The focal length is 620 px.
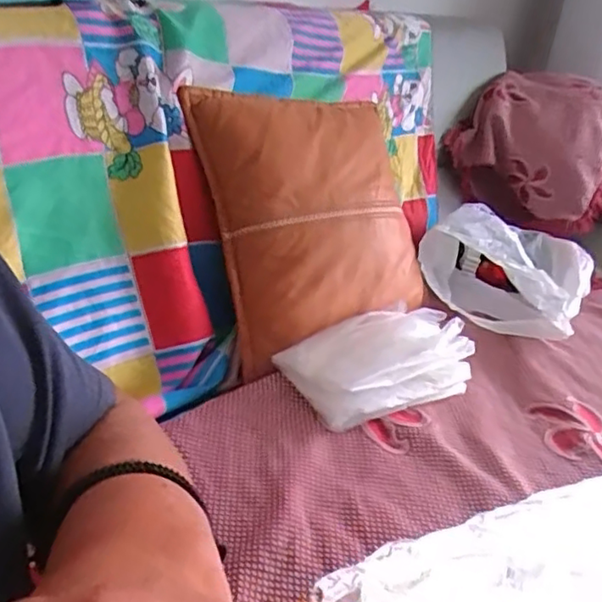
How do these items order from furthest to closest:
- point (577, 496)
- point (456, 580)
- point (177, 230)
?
point (177, 230)
point (577, 496)
point (456, 580)

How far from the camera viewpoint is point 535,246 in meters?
1.105

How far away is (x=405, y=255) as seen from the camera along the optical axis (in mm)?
968

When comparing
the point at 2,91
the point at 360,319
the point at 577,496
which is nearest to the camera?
the point at 577,496

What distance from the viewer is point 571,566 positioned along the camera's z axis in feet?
1.804

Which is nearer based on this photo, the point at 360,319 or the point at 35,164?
the point at 35,164

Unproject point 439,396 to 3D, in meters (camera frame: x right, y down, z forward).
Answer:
(0.181, 0.125, 0.815)

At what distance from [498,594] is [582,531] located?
7.69 inches

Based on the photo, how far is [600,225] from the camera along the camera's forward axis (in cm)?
126.6

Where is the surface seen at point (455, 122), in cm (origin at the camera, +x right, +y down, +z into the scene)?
(32.5, -37.5, 131.3)

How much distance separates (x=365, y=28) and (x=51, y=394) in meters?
1.039

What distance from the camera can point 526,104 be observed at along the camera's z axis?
132.1cm

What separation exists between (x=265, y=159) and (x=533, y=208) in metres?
0.692

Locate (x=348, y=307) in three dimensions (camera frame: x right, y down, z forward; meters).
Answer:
(0.068, 0.009, 0.891)

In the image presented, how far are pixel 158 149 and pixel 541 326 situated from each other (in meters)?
0.629

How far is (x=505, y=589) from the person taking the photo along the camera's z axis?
1.467ft

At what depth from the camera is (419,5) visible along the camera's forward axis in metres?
1.637

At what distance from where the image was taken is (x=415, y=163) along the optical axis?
1.221 m

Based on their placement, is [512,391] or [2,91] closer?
[2,91]

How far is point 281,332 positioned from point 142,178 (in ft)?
0.849

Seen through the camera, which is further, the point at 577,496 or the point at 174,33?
the point at 174,33

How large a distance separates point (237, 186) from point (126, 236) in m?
0.175

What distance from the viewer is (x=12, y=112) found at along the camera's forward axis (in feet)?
2.256
